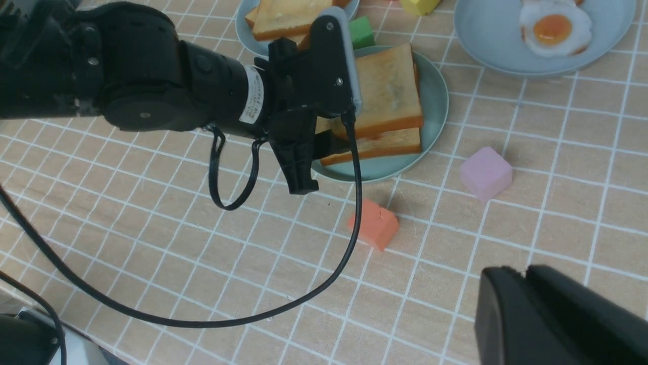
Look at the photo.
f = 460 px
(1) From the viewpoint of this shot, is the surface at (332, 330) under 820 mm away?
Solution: yes
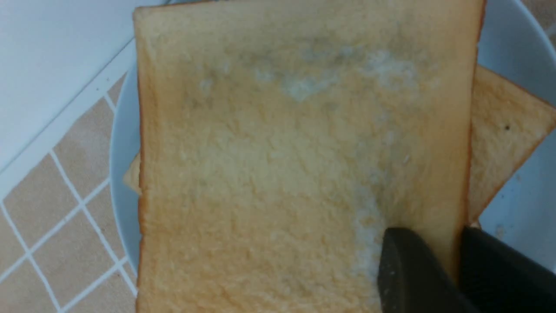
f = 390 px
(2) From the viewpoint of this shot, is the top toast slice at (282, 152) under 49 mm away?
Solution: no
